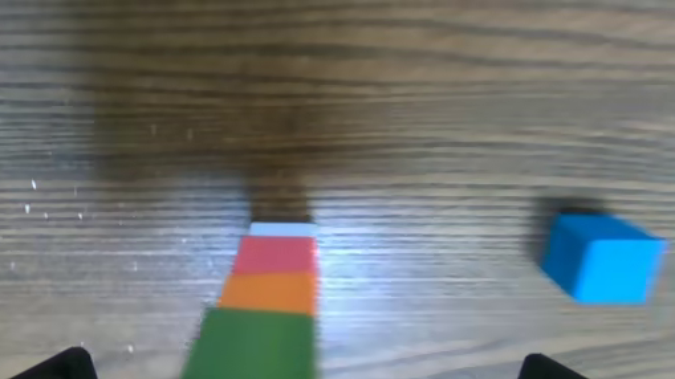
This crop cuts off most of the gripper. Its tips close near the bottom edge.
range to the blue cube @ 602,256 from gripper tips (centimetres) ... 12.3
